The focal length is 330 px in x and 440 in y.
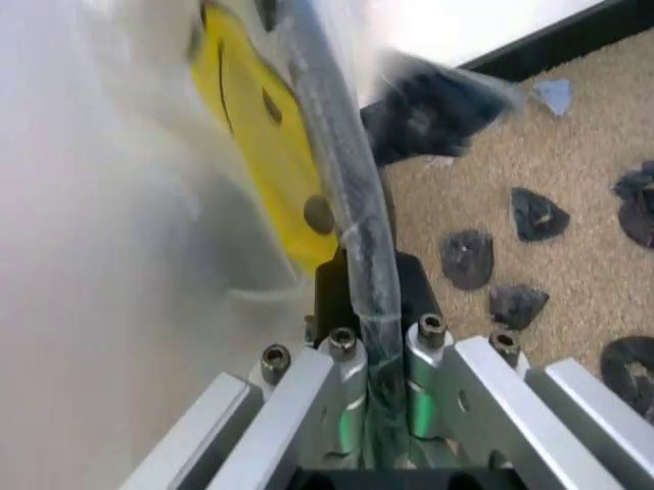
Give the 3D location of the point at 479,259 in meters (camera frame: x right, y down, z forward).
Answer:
(0.183, 0.012, 0.381)

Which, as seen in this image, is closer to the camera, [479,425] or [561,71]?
[479,425]

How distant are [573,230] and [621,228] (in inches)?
1.67

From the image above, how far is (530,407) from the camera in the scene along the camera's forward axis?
6.4cm

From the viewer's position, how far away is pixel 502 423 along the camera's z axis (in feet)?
0.215

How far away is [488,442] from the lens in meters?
0.071

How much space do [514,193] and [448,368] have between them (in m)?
0.380

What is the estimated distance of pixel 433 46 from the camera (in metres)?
0.427

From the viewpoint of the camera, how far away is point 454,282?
14.98 inches

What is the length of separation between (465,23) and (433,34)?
0.040 metres

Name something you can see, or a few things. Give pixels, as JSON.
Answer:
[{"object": "smiley", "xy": [257, 132]}]

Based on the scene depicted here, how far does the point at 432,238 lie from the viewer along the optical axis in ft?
1.353

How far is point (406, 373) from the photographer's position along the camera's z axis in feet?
0.317

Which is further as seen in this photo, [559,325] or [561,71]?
[561,71]

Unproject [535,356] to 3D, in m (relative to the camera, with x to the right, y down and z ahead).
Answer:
(0.210, 0.081, 0.321)

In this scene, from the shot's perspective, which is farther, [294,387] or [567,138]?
[567,138]

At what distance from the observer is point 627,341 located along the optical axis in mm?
300

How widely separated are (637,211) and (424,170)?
0.228 meters
